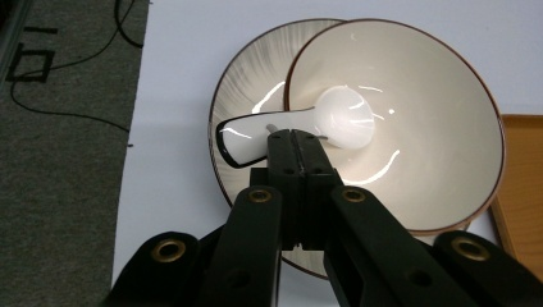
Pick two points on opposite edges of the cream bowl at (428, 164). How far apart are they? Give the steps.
Actual size ≈ 11.8 cm
Edges: (330, 27), (478, 213)
Size in the image = √((478 - 330)² + (213 - 27)²) = 238 px
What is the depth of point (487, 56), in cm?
25.6
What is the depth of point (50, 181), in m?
0.831
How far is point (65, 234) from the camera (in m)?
0.788
